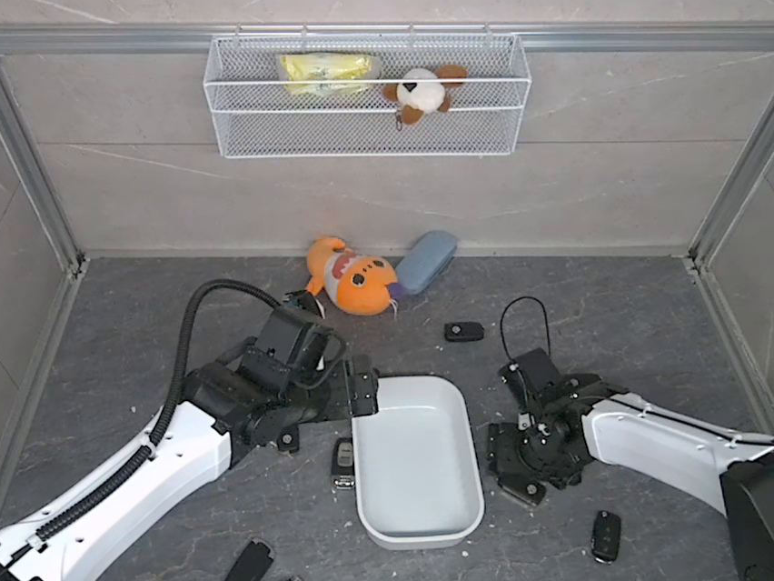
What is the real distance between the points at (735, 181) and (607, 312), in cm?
30.5
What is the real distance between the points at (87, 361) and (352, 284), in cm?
45.3
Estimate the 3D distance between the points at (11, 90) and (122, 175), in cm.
20.4
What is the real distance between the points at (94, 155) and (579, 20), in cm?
78.8
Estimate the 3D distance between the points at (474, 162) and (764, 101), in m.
0.45
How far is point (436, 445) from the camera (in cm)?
97.6
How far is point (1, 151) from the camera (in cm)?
105.3
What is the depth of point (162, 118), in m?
1.05
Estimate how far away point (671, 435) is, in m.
0.58
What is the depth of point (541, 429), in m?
0.71
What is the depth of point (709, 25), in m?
0.94
